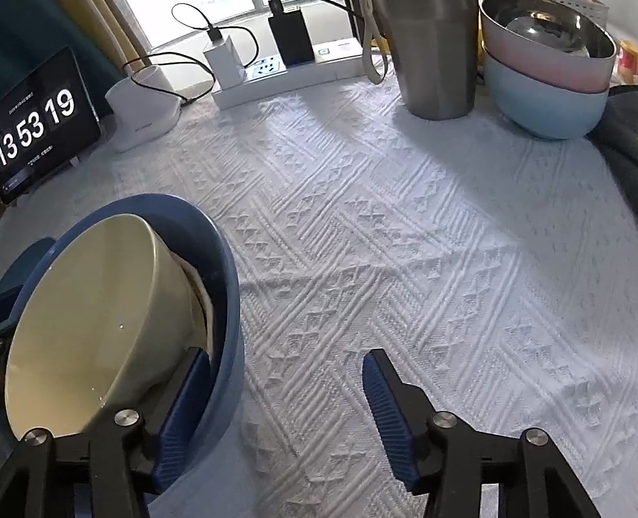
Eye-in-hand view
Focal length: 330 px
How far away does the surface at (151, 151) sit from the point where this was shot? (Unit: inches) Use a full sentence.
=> The camera sees the surface at (151, 151) at a depth of 13.4 in.
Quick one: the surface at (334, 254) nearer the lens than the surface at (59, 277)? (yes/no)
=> No
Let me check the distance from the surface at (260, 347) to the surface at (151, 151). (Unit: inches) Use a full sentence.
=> The direct distance between the surface at (260, 347) and the surface at (151, 151) works out to 11.3 in.
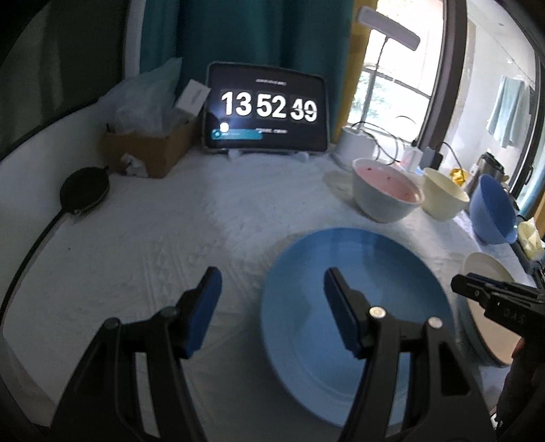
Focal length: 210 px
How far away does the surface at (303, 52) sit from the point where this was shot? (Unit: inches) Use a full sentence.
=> The camera sees the surface at (303, 52) at a depth of 12.7 in.
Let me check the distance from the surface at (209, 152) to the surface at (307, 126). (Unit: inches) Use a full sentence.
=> The direct distance between the surface at (209, 152) and the surface at (307, 126) works out to 7.6 in.
